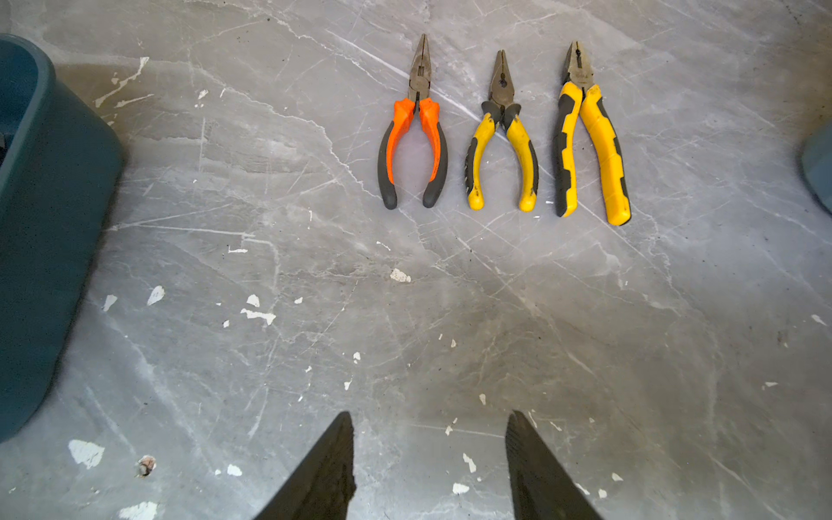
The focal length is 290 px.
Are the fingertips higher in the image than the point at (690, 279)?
No.
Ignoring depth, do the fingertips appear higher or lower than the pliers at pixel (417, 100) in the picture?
Lower.
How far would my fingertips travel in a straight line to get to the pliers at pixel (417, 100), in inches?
About 9.5 inches.
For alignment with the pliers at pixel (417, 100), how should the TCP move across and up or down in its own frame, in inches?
Left 0.3 inches, then up 3.6 inches.
